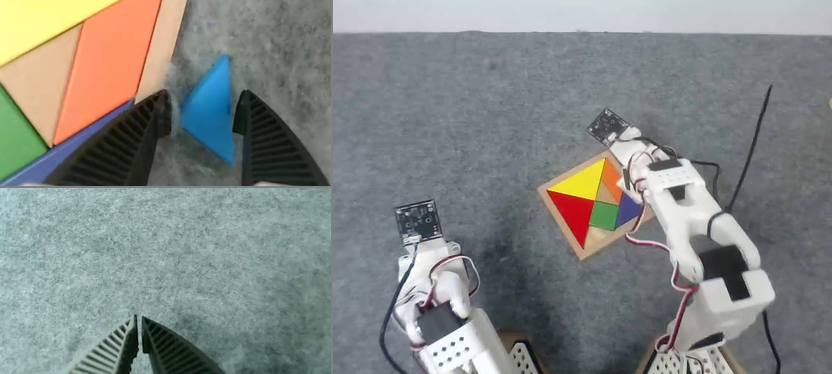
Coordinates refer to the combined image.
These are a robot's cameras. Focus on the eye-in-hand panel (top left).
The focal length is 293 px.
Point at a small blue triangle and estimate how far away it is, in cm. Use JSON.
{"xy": [208, 105], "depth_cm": 12.5}
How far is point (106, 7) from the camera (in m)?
0.113
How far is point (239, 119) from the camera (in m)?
0.119
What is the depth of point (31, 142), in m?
0.109
